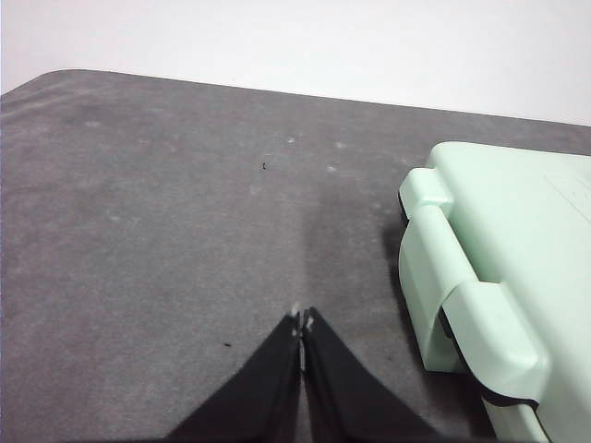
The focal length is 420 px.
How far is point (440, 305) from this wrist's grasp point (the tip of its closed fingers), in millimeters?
121

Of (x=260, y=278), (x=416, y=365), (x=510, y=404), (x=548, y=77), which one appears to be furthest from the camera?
(x=548, y=77)

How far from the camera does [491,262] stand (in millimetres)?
221

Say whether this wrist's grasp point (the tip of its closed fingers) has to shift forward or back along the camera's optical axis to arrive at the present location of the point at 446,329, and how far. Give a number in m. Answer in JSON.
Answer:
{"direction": "forward", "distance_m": 0.087}

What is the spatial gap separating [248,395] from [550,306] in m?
0.16

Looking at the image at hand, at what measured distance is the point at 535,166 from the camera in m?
0.31

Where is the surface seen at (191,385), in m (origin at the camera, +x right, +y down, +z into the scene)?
(-0.060, 0.089, 0.229)

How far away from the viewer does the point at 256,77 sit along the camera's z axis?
66.9cm

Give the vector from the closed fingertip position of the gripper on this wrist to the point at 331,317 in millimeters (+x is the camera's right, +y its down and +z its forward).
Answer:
(19, 35, 160)

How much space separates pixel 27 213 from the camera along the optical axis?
33.6 centimetres

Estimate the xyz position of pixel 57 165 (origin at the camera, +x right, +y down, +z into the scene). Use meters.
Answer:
(-0.234, -0.054, 0.404)

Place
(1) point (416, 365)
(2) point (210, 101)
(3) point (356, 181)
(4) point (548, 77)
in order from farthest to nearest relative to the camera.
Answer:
1. (4) point (548, 77)
2. (2) point (210, 101)
3. (3) point (356, 181)
4. (1) point (416, 365)

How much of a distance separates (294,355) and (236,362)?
0.521ft

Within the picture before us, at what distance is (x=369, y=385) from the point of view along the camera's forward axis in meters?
0.08

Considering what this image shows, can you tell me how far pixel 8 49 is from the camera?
0.63m

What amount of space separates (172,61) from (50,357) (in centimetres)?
53.2

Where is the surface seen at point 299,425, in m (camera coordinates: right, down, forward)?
(-0.002, 0.106, 0.219)

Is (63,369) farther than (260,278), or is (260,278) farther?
(260,278)

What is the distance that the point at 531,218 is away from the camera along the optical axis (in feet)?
0.81

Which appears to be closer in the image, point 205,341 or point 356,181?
point 205,341

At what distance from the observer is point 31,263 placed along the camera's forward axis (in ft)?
0.95

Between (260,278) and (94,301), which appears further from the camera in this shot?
(260,278)

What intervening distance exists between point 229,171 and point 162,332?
21.7 cm

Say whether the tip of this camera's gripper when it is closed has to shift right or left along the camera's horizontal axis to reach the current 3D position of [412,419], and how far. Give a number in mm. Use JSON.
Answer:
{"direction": "right", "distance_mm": 17}

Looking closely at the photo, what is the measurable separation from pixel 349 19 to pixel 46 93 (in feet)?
1.42

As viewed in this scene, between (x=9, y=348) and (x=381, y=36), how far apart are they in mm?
605

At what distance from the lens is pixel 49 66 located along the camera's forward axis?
64.9 centimetres
